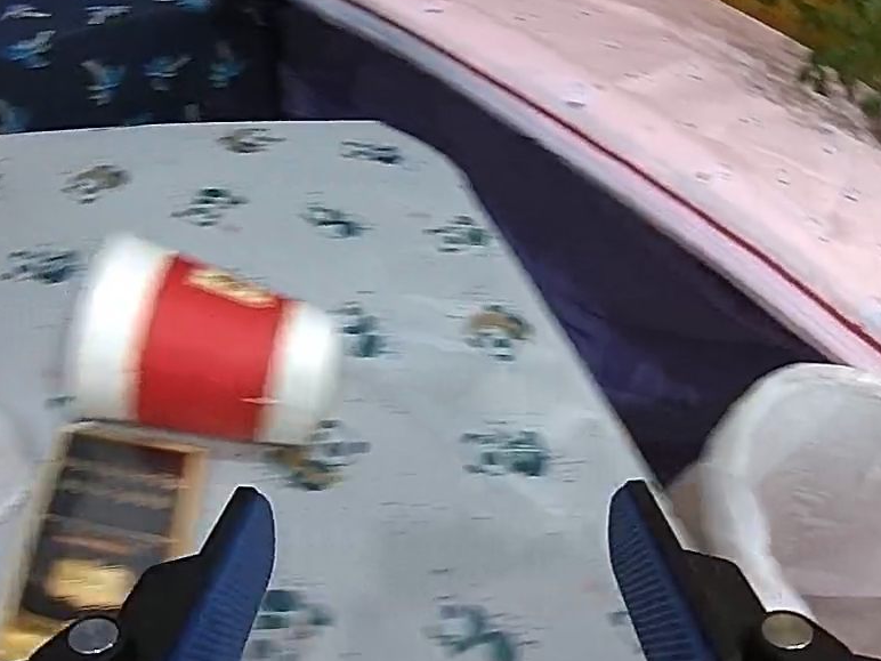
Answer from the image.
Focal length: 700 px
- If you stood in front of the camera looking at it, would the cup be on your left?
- No
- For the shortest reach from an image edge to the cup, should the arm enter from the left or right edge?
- Left
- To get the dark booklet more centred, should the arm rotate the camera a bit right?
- No
